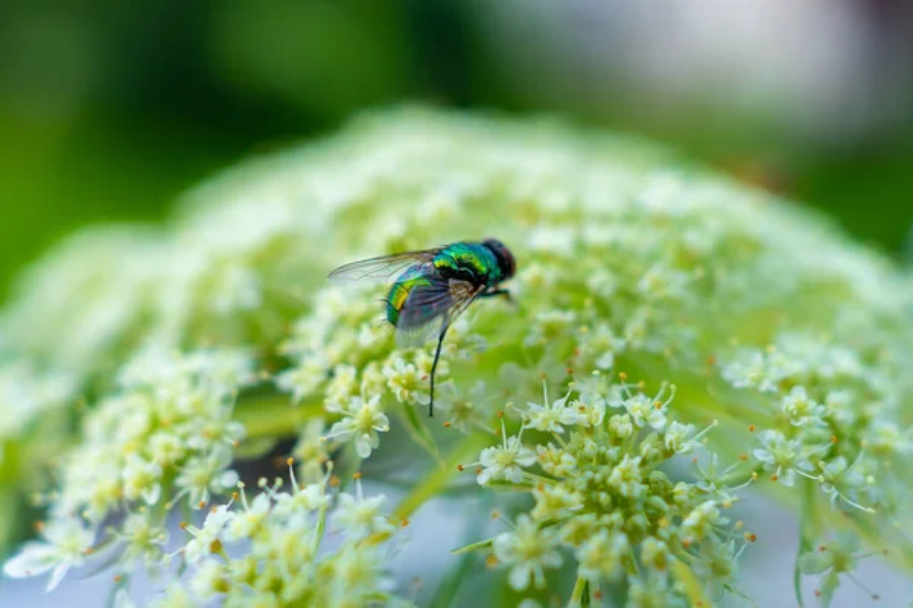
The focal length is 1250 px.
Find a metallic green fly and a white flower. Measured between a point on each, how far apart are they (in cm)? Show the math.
Metallic green fly: pixel (434, 288), depth ≈ 7.2 cm
White flower: pixel (527, 552), depth ≈ 6.3 cm
Difference across the image ≈ 1.4 cm
Depth difference = 7.2 - 6.3 = 0.9 cm
Straight-line distance = √(difference across the image² + depth difference²) = √(1.4² + 0.9²) = 1.7 cm
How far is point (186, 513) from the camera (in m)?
0.072
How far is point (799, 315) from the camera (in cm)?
8.9
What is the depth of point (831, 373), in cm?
7.4
